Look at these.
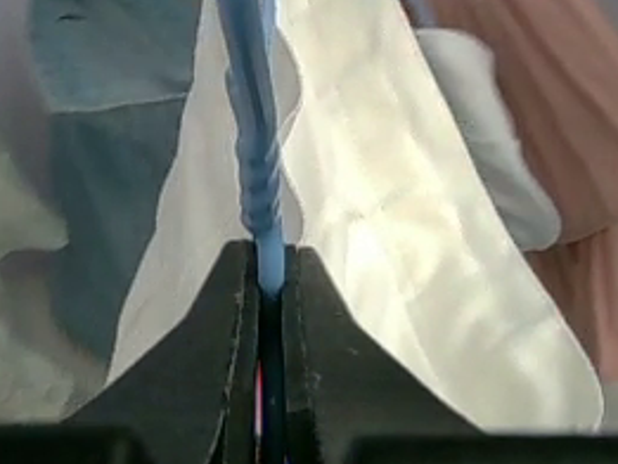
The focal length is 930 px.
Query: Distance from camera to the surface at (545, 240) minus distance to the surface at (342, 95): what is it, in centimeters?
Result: 26.7
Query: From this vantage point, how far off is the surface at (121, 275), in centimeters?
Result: 65.5
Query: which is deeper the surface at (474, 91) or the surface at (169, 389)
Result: surface at (474, 91)
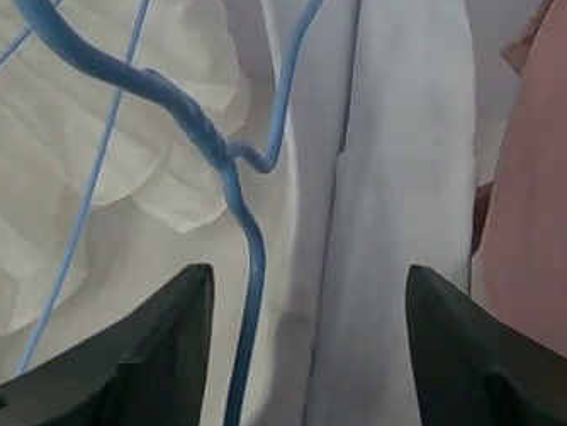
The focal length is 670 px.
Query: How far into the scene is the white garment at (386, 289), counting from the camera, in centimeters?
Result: 18.2
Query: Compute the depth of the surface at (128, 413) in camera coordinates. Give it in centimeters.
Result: 8.3
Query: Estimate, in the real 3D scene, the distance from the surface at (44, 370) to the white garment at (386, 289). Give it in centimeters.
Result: 10.9
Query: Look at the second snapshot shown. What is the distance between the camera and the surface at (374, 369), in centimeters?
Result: 17.7
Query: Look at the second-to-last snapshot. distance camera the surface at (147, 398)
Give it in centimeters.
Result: 8.4
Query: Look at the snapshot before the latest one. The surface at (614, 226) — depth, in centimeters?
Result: 57.4
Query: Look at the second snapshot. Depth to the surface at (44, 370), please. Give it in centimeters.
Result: 9.1
